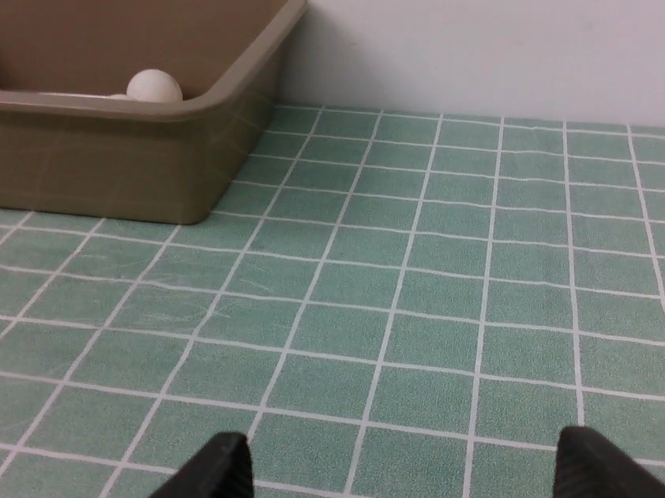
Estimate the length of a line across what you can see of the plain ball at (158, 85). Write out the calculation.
Actual size ≈ 3.6 cm
Edge pixels: (128, 84), (179, 87)
Size in the image = √((179 − 128)² + (87 − 84)²) = 51 px
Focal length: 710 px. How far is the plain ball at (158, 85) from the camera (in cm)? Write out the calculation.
Distance from the camera = focal length × actual size / size in the image = 710 × 3.6 / 51 = 50.1 cm
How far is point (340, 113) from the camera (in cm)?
58.2
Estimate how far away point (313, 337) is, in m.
0.37
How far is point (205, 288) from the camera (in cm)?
39.8
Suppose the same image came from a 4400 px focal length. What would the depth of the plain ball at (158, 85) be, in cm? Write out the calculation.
Distance from the camera = focal length × actual size / size in the image = 4400 × 3.6 / 51 = 310.6 cm
